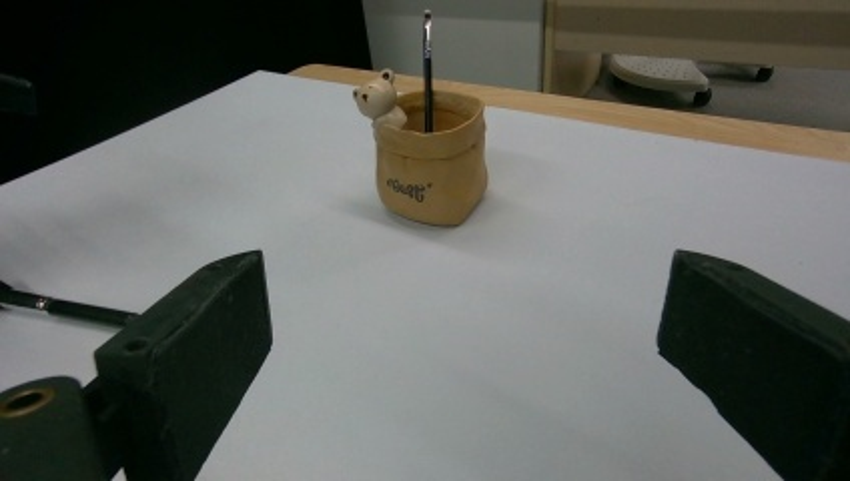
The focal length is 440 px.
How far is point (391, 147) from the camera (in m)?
0.29
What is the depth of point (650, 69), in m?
1.69
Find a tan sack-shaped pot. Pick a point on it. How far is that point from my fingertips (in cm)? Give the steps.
Where the fingertips would meet: pixel (458, 265), depth ≈ 11.2 cm
Tan sack-shaped pot: pixel (432, 169), depth ≈ 28.8 cm
Forward = object depth − fingertip depth = 28.8 − 11.2 = 17.6 cm
Right of the fingertips ≈ -0.3 cm
Down from the fingertips ≈ -5.3 cm
Straight-line distance = √(forward² + right² + down²) = √(17.6² + (-0.3)² + (-5.3)²) = 18.4 cm
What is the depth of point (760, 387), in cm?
7.2
